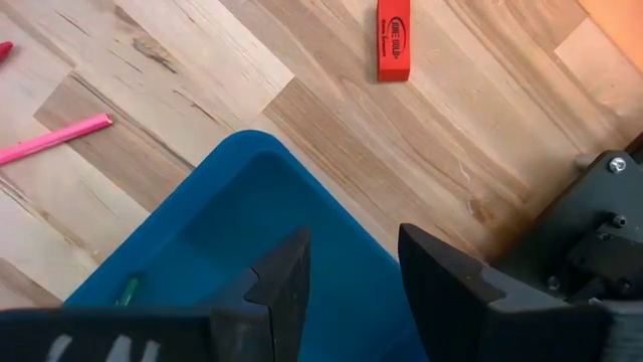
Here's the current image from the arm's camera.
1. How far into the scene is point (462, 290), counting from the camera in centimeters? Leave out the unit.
6.7
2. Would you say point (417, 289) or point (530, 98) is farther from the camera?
point (530, 98)
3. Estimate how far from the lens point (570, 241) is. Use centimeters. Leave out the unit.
21.2
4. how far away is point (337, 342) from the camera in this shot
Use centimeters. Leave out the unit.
23.7
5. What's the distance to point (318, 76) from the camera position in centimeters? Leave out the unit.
20.9
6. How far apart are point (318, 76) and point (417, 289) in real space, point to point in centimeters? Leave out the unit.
15.7
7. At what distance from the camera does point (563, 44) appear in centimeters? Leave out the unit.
21.6
